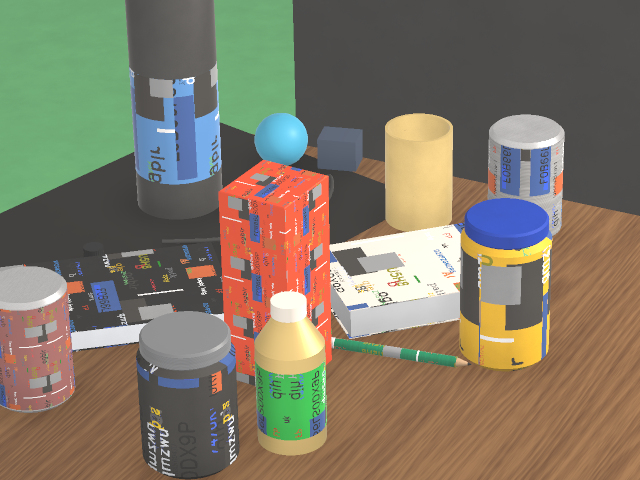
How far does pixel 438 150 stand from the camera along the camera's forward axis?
219.1 centimetres

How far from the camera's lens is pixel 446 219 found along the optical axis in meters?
2.236

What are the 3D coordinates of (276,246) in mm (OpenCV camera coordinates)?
(-37, 6, 1894)

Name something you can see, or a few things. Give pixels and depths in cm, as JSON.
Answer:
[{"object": "jar", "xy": [187, 395], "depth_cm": 180.2}, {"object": "pen", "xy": [398, 352], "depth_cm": 200.7}]

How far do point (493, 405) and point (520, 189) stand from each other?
1.006 feet

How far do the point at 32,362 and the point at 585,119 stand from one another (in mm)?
885

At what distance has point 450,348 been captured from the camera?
2.027 meters

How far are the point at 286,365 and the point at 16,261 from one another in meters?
0.455

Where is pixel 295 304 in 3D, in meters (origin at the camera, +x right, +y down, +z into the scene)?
(-0.020, 0.053, 1.833)

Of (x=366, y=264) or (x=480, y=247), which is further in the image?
(x=366, y=264)

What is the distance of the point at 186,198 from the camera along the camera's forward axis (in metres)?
2.254

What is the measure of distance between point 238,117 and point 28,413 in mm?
2233

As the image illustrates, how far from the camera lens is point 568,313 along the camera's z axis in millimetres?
2080

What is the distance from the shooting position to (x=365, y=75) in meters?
2.681

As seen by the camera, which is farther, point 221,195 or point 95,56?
point 95,56

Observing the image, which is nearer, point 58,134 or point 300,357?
point 300,357

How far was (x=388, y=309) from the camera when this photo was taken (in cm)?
204.6

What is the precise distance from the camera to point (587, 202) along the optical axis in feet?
8.558
